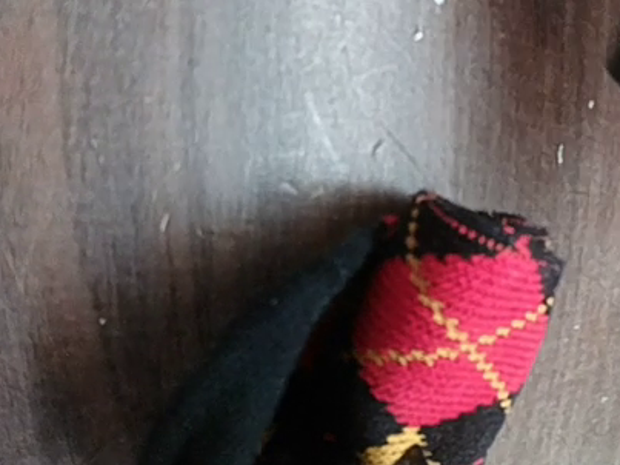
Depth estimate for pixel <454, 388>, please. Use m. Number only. 0.081
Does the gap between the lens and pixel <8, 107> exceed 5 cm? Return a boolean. true
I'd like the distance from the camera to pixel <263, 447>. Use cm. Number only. 9.1
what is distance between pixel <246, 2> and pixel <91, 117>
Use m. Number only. 0.034
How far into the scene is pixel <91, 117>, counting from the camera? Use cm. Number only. 7.8
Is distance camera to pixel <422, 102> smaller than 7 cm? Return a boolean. false
